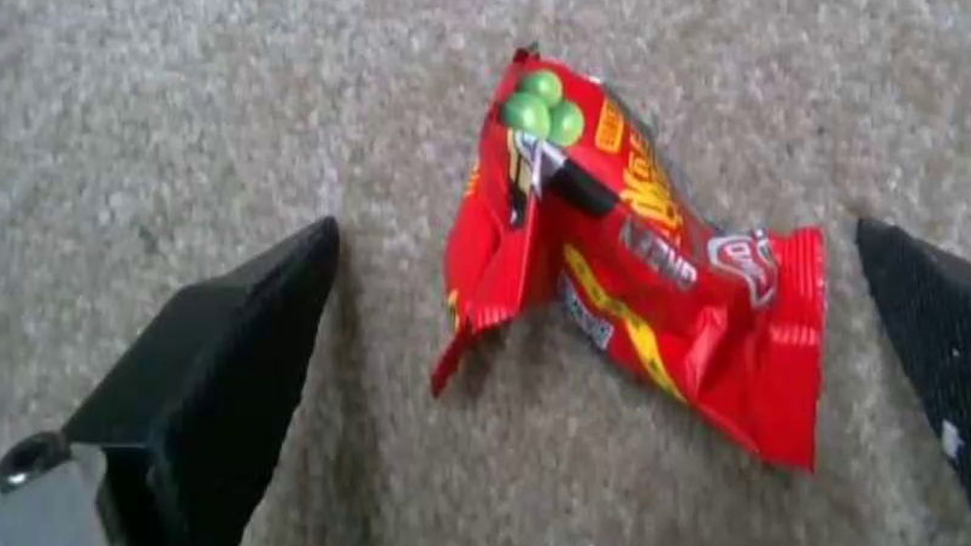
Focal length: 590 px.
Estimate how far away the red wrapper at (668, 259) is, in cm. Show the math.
Physical size ≈ 7.0 cm
Endpoints: (458, 217), (823, 291)
Size in the image = √((823 - 458)² + (291 - 217)²) = 372 px
Depth = focal length · physical size / size in the image = 590 · 7.0 / 372 = 11.1 cm
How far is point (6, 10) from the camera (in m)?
0.150
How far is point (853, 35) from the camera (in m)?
0.139
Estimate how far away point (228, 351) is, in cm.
8.1
